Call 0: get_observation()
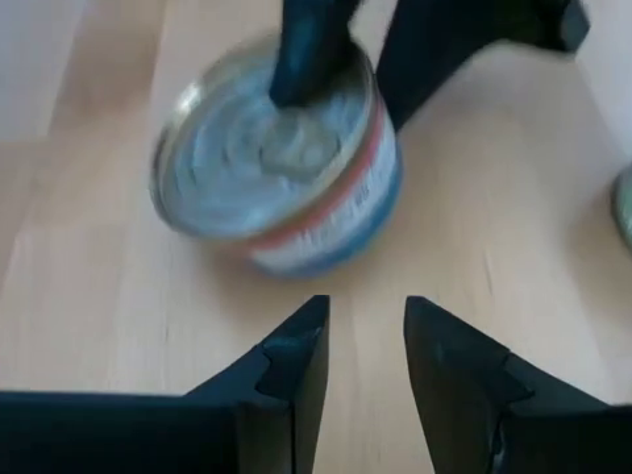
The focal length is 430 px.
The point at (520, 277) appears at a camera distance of 172 millimetres.
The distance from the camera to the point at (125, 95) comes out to 223 millimetres.
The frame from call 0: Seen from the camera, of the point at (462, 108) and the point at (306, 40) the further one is the point at (462, 108).
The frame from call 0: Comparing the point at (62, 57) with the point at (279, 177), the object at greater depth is the point at (62, 57).
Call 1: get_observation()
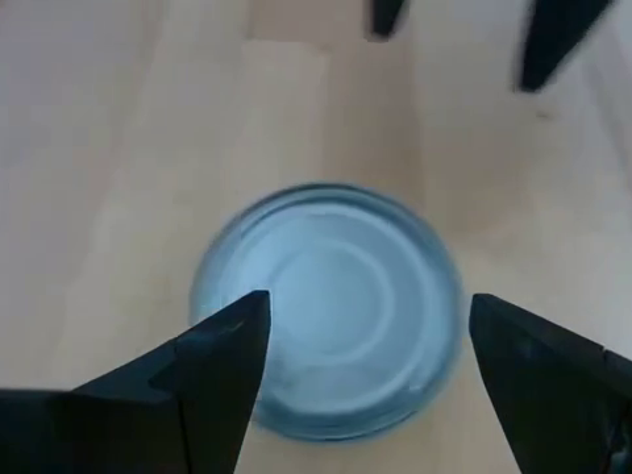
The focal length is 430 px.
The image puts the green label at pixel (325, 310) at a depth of 151 millimetres.
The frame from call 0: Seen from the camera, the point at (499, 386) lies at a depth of 62 millimetres.
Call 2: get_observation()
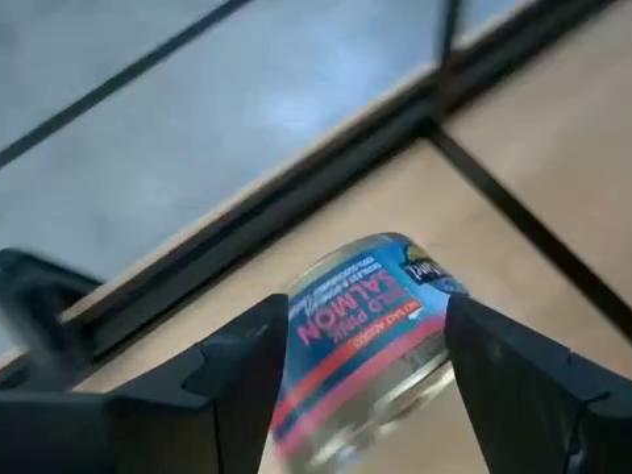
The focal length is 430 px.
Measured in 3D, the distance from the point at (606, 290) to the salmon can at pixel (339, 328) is 132 millimetres.
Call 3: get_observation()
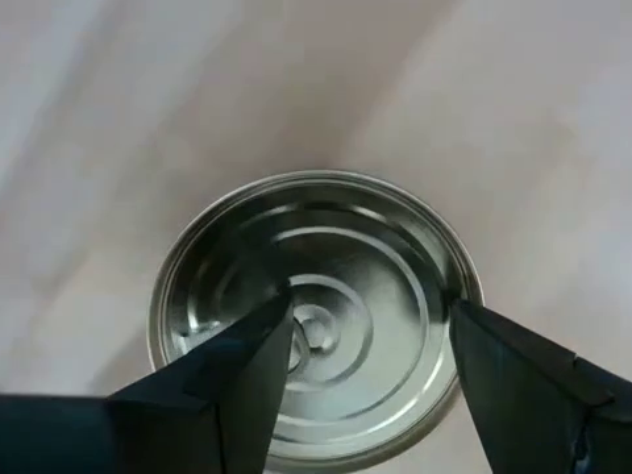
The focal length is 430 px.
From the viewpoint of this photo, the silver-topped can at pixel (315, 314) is 120 millimetres away.
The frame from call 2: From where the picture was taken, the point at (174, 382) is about 62 millimetres away.
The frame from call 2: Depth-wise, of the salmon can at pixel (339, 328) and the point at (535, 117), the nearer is the salmon can at pixel (339, 328).
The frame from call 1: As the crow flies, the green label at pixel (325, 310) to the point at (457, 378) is 54 millimetres.
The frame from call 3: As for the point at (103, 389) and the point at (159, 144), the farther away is the point at (103, 389).
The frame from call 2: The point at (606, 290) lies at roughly 173 millimetres from the camera.
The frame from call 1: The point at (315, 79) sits 220 millimetres from the camera.
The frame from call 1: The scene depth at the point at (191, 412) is 64 millimetres.
